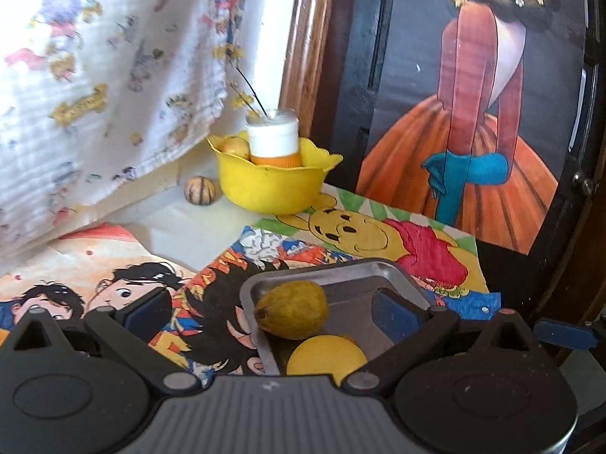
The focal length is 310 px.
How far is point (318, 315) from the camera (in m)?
0.258
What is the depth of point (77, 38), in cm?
19.9
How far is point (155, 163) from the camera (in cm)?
39.5
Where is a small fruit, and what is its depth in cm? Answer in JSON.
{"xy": [236, 145], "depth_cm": 49.1}
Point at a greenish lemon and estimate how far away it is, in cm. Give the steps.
Position in the image: (292, 310)
Edge pixels: (291, 281), (291, 340)
Size in pixels = 340 − 281 = 59 px
True size ≈ 5.2 cm
Distance from the camera = focal length × true size / size in pixels = 310 × 5.2 / 59 = 27.3 cm
